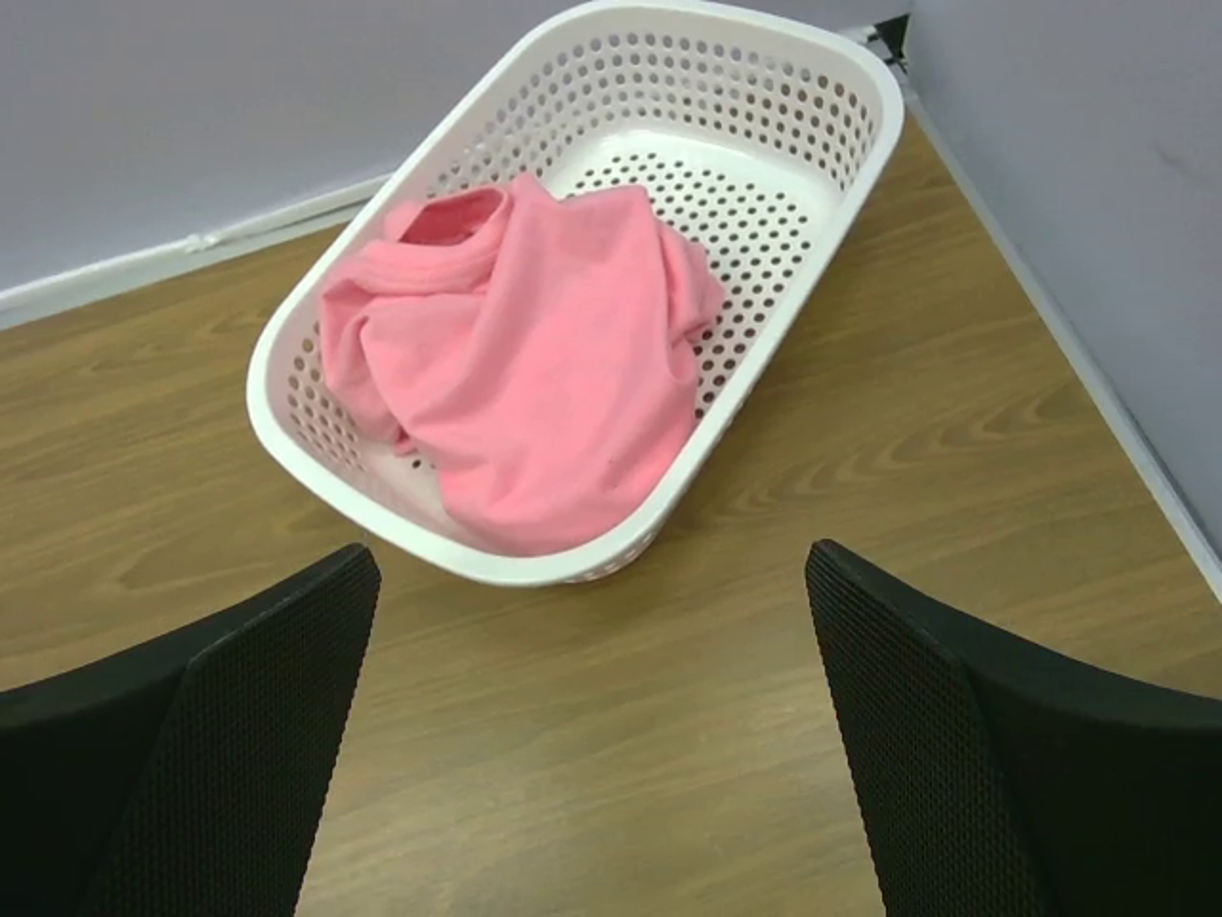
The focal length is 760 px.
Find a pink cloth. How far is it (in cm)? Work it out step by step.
Pixel: (516, 329)
Opposite edges: (423, 451), (656, 217)
Size in pixels = √((656 − 423)² + (451 − 217)²) = 330 px
Real size ≈ 16.7 cm
Distance = focal length × real size / size in pixels = 760 × 16.7 / 330 = 38.5 cm
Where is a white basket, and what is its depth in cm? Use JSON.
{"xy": [757, 125], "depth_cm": 47.7}
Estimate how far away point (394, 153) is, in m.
0.557
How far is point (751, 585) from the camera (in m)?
0.376
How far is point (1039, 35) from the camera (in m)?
0.410
